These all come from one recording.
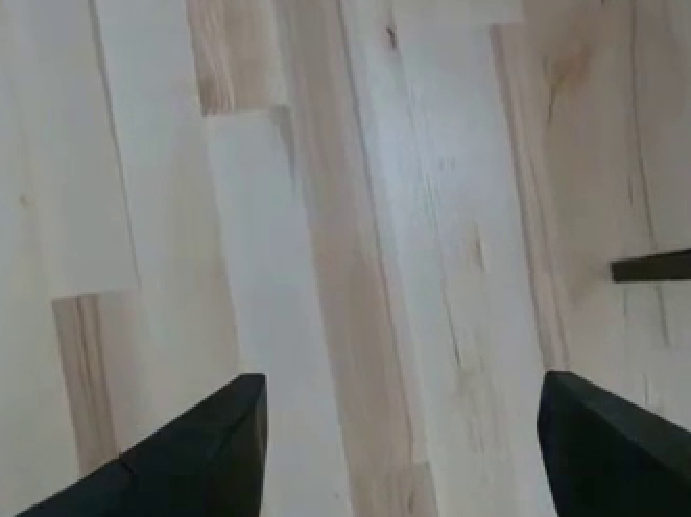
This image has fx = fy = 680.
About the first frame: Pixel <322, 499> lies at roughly 0.34 meters from the camera.
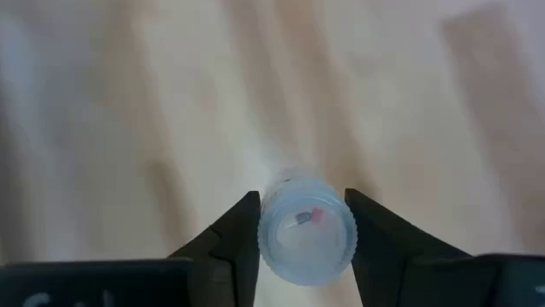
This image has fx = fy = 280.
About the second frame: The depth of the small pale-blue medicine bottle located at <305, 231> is 0.08 meters.
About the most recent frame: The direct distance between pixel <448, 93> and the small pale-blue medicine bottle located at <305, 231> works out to 0.20 meters.
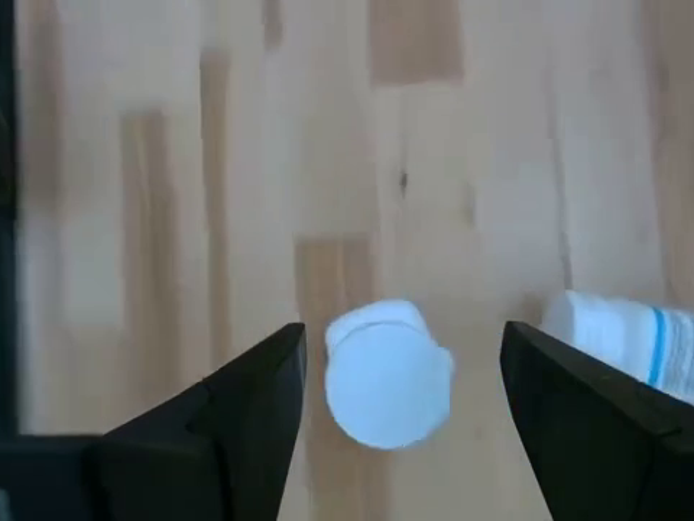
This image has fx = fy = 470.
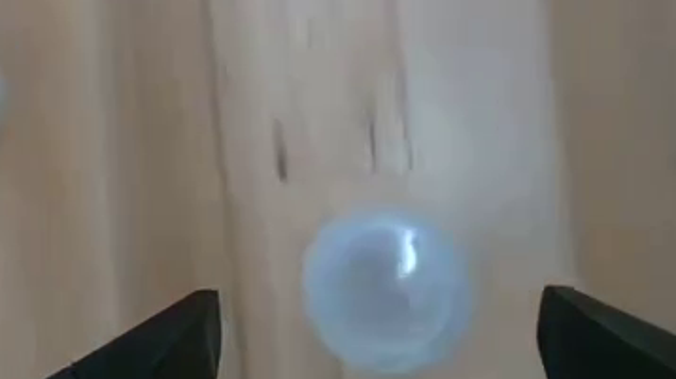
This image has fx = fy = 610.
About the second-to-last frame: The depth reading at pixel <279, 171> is 0.24 meters.
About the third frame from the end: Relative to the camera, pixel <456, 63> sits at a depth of 0.22 meters.
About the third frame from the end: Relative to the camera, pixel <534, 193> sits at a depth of 0.20 meters.
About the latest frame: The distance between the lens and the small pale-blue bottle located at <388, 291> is 0.17 meters.
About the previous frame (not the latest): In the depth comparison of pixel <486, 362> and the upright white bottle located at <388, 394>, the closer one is the upright white bottle located at <388, 394>.
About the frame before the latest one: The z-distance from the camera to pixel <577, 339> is 0.18 meters.
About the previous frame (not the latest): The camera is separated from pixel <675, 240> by 0.22 meters.
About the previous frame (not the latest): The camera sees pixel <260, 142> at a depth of 0.24 meters.
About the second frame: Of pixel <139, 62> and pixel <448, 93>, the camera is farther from pixel <139, 62>.
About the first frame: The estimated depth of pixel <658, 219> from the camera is 0.37 meters.
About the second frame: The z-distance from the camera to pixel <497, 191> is 0.21 meters.
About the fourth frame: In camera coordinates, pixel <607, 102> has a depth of 0.18 meters.
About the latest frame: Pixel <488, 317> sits 0.17 meters from the camera.
